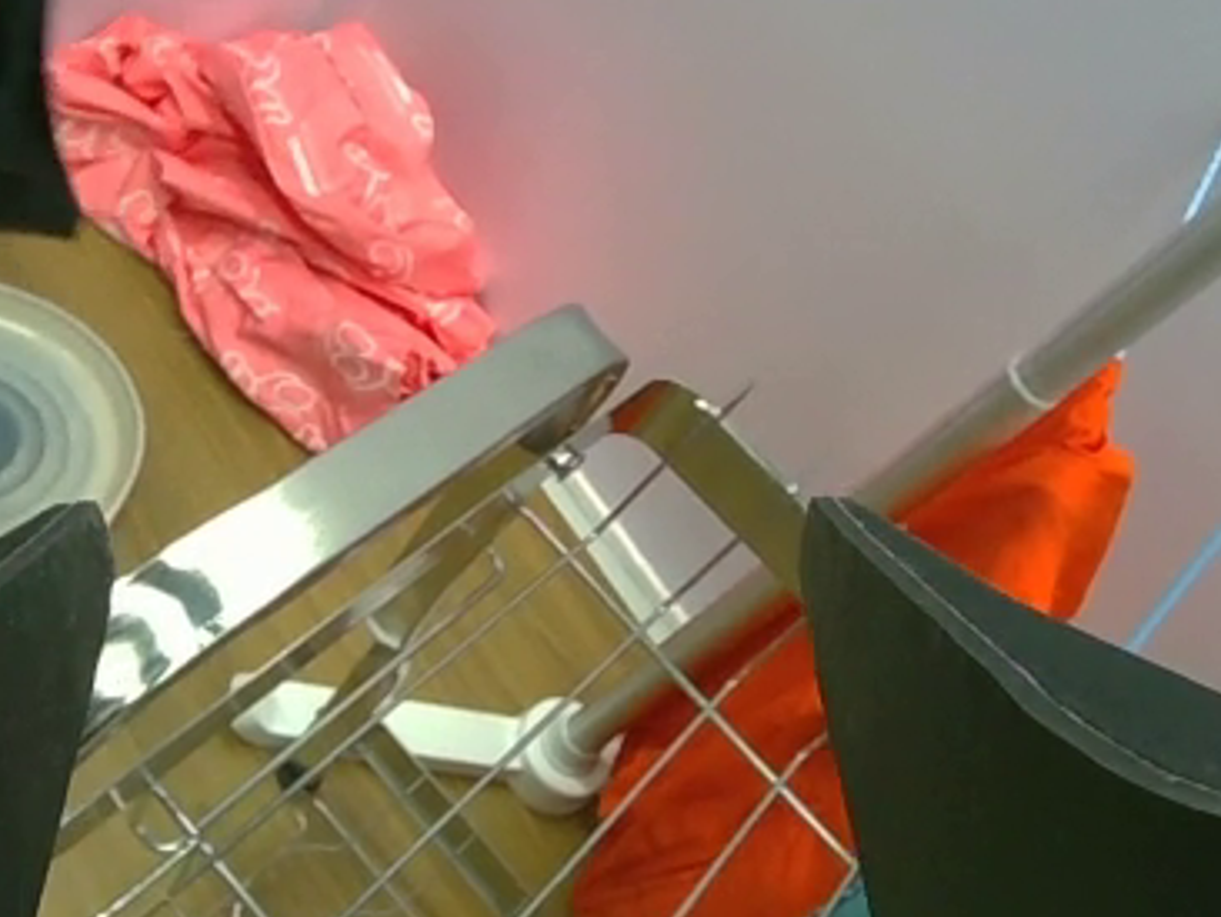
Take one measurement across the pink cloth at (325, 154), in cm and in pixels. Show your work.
Actual span ≈ 18.8 cm
Endpoints: (171, 277), (409, 89)
Span in pixels = sqrt((409 - 171)^2 + (277 - 89)^2) = 303 px
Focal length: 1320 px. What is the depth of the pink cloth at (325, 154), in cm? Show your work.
Depth = focal length * actual span / span in pixels = 1320 * 18.8 / 303 = 81.9 cm
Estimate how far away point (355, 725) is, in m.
0.62
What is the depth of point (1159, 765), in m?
0.07
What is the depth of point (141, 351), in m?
0.79
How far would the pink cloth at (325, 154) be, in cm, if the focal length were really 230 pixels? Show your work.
Depth = focal length * actual span / span in pixels = 230 * 18.8 / 303 = 14.3 cm
